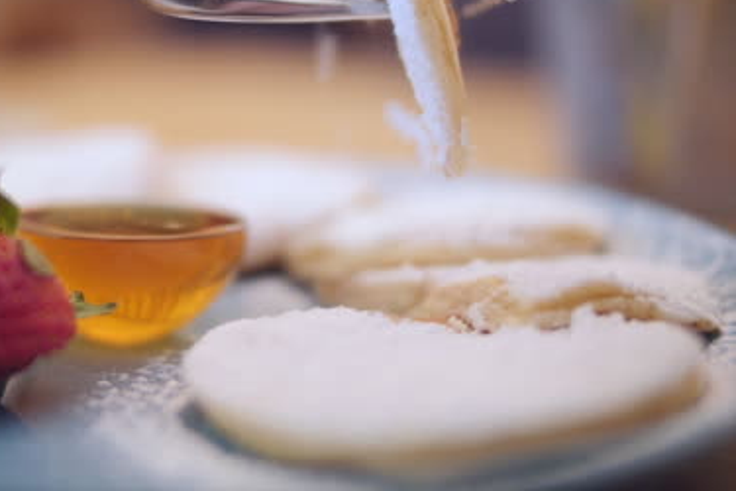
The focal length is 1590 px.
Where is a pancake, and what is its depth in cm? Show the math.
Location: (434, 387)
Endpoints: (191, 391), (701, 380)
Size in the image = sqrt((701 - 191)^2 + (391 - 380)^2) = 510 px
Real size: about 8.9 cm
Depth = focal length * real size / size in the image = 1590 * 8.9 / 510 = 27.7 cm
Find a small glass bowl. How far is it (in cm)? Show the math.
Location: (138, 262)
Endpoints: (22, 234), (234, 273)
Size in the image = sqrt((234 - 22)^2 + (273 - 234)^2) = 216 px
Real size: about 4.9 cm
Depth = focal length * real size / size in the image = 1590 * 4.9 / 216 = 36.1 cm
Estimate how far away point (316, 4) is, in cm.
36.6
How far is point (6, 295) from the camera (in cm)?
29.4
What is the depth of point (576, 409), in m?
0.264
